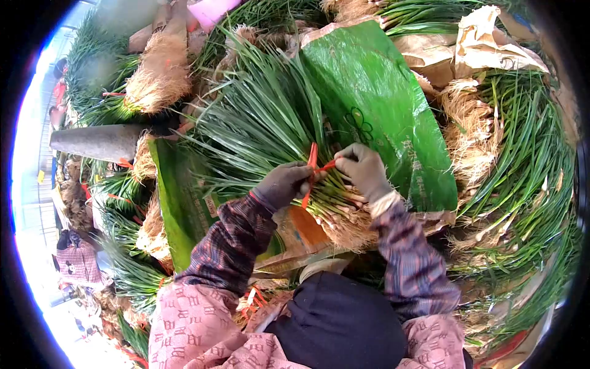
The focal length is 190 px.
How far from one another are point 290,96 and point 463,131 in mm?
402

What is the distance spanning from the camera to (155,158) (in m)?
0.436

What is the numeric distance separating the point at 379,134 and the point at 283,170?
229 millimetres

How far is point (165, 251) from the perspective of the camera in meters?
0.434

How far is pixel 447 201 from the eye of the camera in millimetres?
351

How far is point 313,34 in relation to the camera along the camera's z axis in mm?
355

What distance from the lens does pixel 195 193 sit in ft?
1.804

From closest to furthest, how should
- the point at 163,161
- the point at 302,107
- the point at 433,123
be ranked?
the point at 433,123 → the point at 302,107 → the point at 163,161

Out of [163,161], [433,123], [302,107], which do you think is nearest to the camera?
[433,123]

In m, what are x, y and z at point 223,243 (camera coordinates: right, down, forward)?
(-0.134, 0.098, 0.291)

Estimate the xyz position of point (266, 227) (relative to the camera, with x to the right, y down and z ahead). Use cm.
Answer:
(-6.1, 7.3, 31.9)

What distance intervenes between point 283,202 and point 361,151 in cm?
17.1

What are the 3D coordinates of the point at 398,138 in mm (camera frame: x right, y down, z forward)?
(210, -101, 365)

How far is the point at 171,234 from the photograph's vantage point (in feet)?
1.374

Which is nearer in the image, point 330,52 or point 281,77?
point 330,52

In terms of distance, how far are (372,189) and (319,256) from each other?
32.5 centimetres

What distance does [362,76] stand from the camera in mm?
319

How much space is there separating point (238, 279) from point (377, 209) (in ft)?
0.891

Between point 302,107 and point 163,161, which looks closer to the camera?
point 302,107

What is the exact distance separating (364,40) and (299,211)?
0.487 metres

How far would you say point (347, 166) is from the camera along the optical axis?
338 mm

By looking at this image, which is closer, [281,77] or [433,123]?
[433,123]

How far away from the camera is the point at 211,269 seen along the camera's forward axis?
0.269 m
